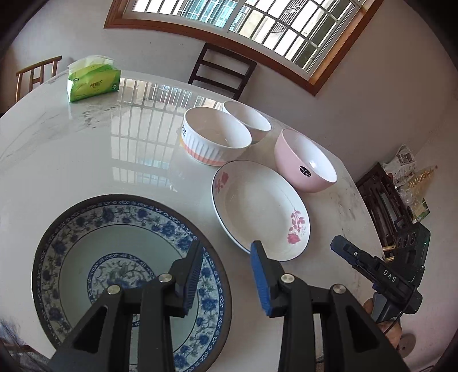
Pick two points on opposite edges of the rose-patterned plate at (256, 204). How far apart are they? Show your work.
Actual size ≈ 17.8 cm
Edges: (220, 167), (299, 254)
Size in the image = √((299 − 220)² + (254 − 167)²) = 118 px
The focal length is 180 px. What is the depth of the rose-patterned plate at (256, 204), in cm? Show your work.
Distance = focal length × actual size / size in the image = 180 × 17.8 / 118 = 27.2 cm
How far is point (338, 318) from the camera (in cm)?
4.7
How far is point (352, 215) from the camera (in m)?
0.469
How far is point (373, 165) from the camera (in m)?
1.701
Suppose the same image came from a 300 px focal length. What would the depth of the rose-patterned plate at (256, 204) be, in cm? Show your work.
Distance = focal length × actual size / size in the image = 300 × 17.8 / 118 = 45.3 cm
